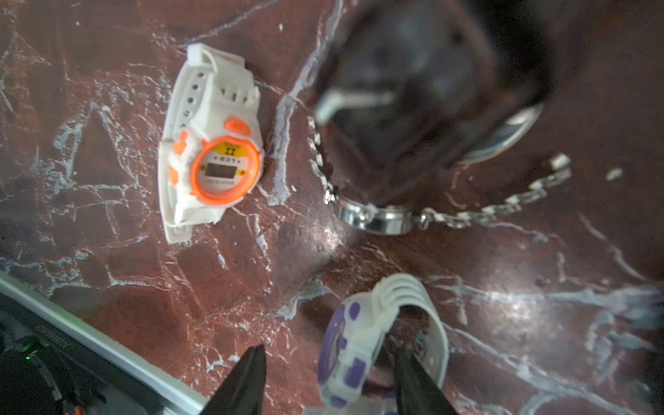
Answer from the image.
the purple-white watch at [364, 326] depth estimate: 8.2 cm.
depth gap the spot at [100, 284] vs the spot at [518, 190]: 7.9 cm.
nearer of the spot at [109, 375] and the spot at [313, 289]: The spot at [313, 289].
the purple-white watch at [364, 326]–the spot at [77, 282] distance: 20.1 cm.
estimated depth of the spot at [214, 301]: 13.3 cm.
